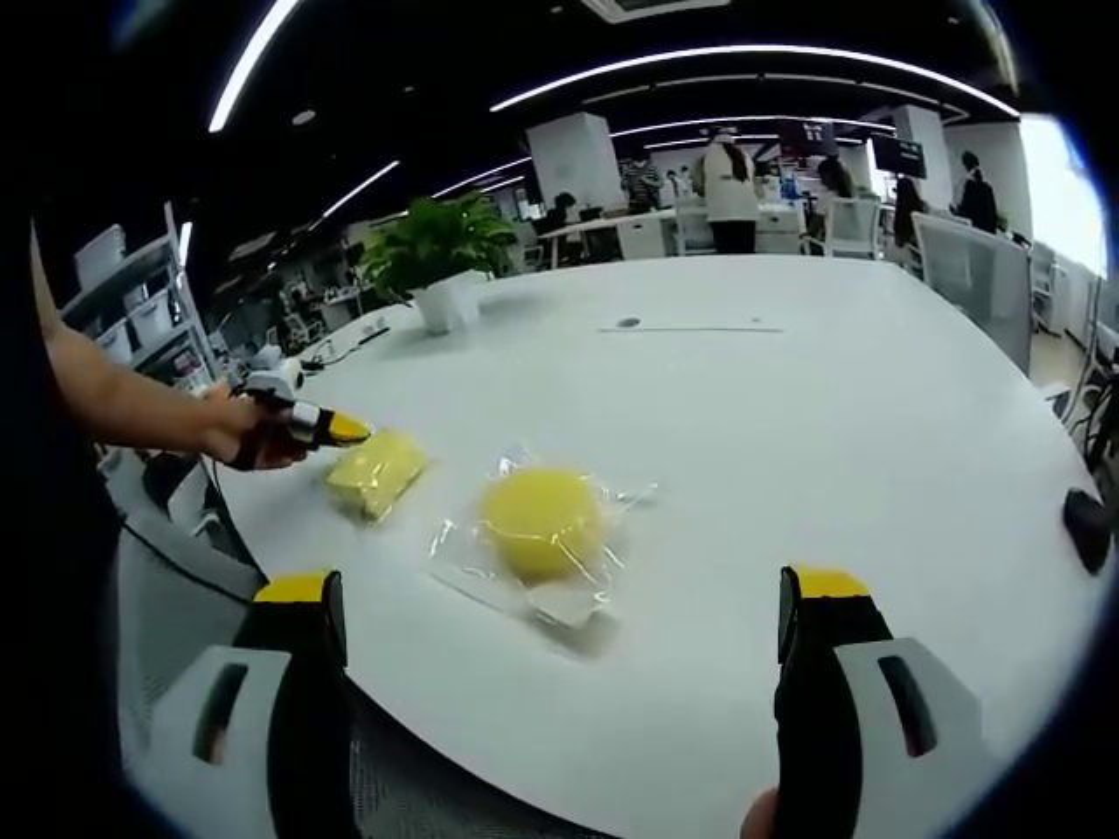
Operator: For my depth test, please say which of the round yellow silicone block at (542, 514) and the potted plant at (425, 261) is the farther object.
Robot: the potted plant
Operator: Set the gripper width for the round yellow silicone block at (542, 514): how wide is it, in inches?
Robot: about 2.8 in
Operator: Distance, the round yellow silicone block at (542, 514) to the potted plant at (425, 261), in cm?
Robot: about 66.9 cm
